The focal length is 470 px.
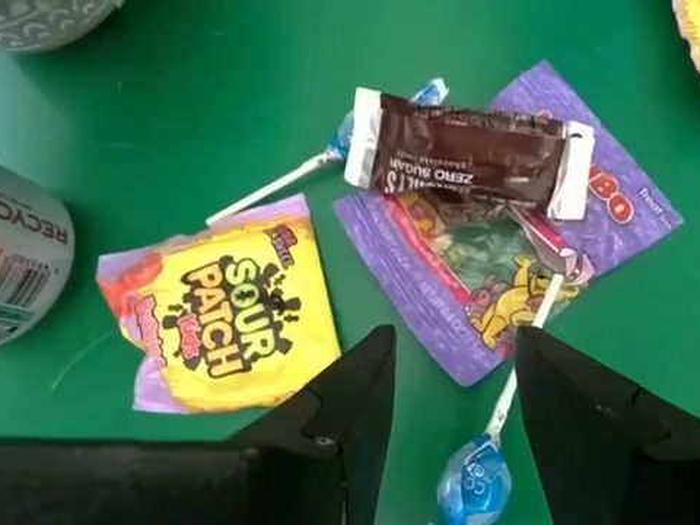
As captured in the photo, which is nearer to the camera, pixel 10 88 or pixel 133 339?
pixel 133 339

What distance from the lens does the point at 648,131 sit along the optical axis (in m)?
0.155

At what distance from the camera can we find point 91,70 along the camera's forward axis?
0.219 meters

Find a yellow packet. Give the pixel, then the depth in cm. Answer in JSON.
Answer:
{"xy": [223, 309], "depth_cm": 15.5}

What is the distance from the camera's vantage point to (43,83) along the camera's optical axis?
22.3 cm

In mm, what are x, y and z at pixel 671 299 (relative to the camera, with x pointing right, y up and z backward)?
(101, -12, -138)

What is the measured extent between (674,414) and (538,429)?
2.8 centimetres

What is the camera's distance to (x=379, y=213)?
159 millimetres

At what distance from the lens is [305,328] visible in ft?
0.500

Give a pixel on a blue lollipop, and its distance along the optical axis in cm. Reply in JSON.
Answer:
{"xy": [474, 474], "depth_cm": 12.4}

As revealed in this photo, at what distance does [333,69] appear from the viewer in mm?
191

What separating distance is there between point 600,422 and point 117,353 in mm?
164

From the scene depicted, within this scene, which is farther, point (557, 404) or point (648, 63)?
point (648, 63)

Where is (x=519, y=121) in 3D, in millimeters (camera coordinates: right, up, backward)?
(53, 44, -143)

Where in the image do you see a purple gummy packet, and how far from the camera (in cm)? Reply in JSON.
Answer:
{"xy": [500, 270], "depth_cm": 15.0}

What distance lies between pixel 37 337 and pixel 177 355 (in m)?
0.073

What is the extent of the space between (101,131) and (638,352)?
0.726 feet

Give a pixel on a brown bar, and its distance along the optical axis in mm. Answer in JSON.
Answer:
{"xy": [467, 146], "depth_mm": 141}

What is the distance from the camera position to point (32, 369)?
183mm

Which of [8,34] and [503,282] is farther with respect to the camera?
[8,34]

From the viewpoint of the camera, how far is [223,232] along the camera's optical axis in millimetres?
175
